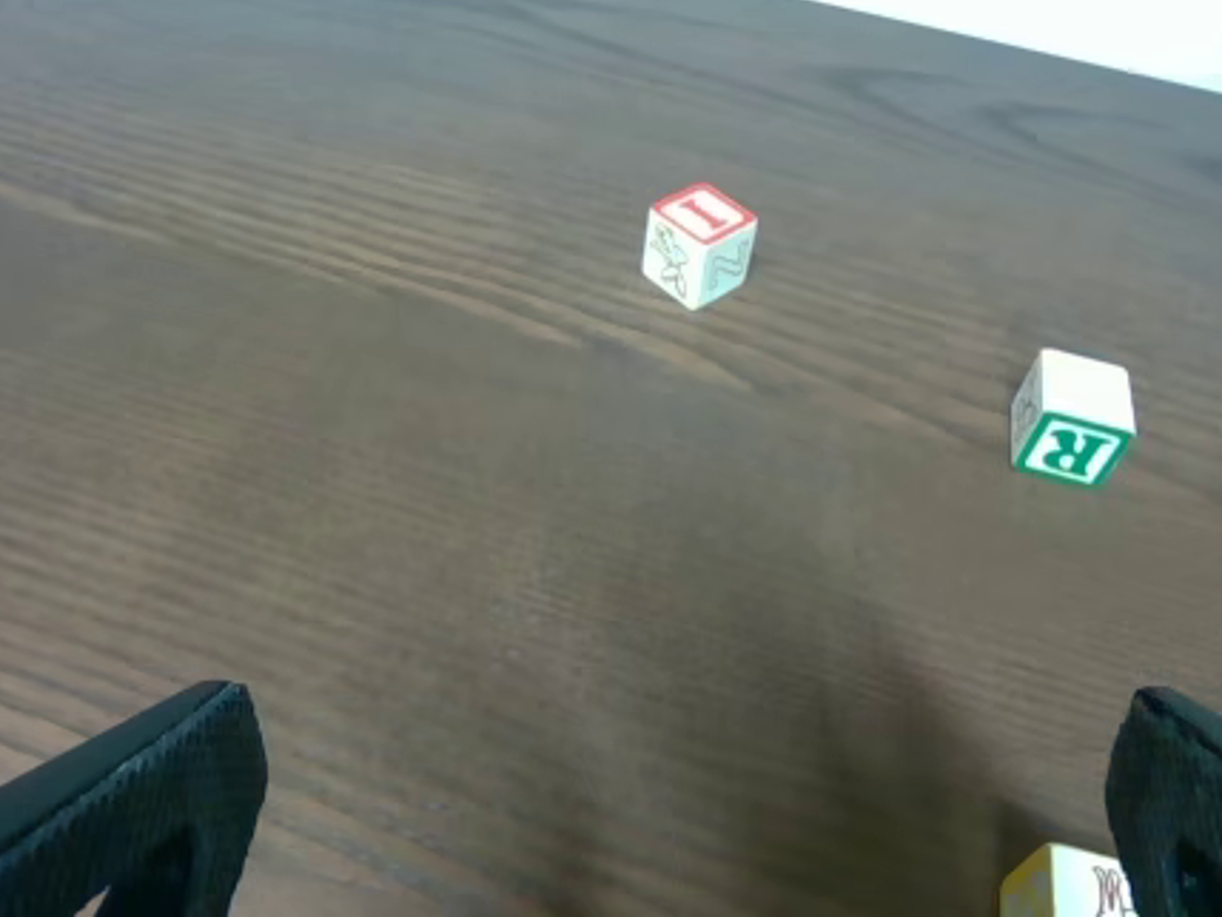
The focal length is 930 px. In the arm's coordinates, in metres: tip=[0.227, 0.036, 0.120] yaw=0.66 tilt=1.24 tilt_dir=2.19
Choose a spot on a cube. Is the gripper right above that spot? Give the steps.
Cube: pixel (702, 229)
Spot straight below the gripper: below the image
Gap right in the image ≈ 0.019 m
Gap up in the image ≈ 0.237 m
Image right, in the arm's axes = (cos(yaw), sin(yaw)) = (cos(0.66), sin(0.66)) = (0.790, 0.613)
Image up, in the arm's axes = (-sin(yaw), cos(yaw)) = (-0.613, 0.790)
Move = gap right * image right + gap up * image up = 0.019 * (0.790, 0.613) + 0.237 * (-0.613, 0.790) = (-0.130, 0.199) m
New position = tip + move = (0.227, 0.036) + (-0.130, 0.199) = (0.097, 0.235) m
Length of the move = sqrt((-0.130)^2 + 0.199^2) = 0.238 m
Lined up (within 0.02 m)? 0.238 >= 0.02, so no
